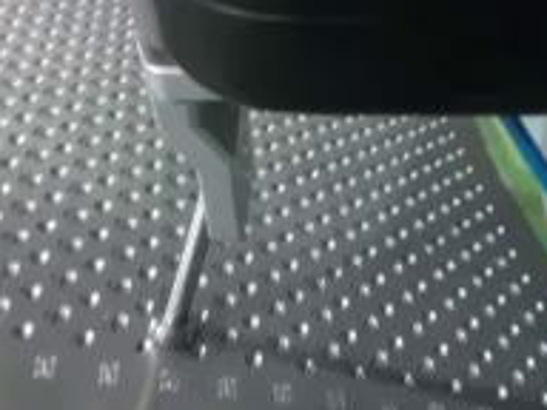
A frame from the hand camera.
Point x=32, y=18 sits 49.9 cm from the camera.
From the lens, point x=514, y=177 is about 50.3 cm away.
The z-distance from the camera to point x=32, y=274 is 32.2 cm.
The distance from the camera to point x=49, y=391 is 28.0 cm.
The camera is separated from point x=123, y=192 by 38.1 cm.
